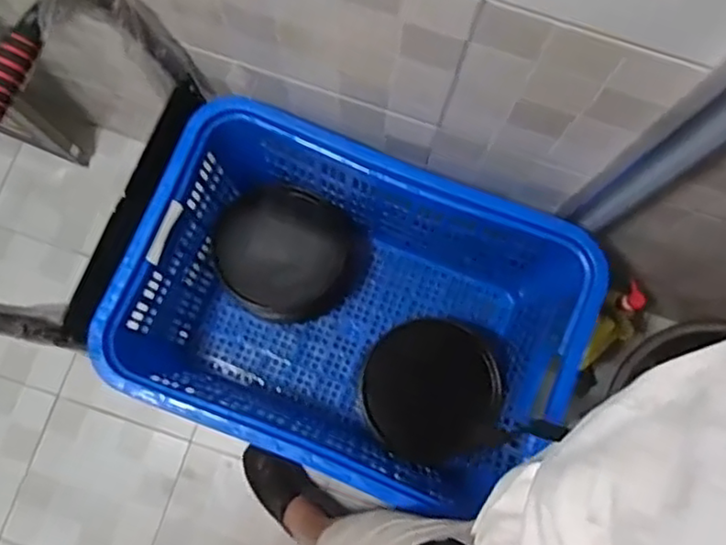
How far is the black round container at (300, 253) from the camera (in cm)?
121.3
